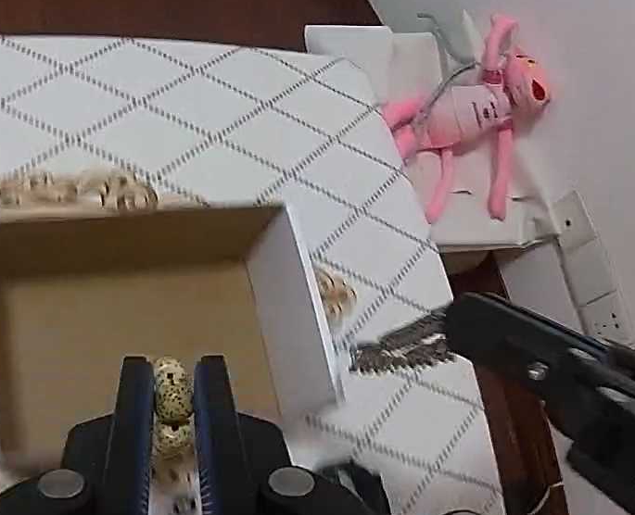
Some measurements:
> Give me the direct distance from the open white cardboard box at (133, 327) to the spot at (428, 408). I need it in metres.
0.22 metres
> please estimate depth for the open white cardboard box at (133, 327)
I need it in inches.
13 inches
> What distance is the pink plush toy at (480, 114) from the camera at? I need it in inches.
34 inches
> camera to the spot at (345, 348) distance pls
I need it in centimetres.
39 centimetres
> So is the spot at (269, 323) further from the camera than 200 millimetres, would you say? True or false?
True
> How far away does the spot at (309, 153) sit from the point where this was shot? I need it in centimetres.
45 centimetres
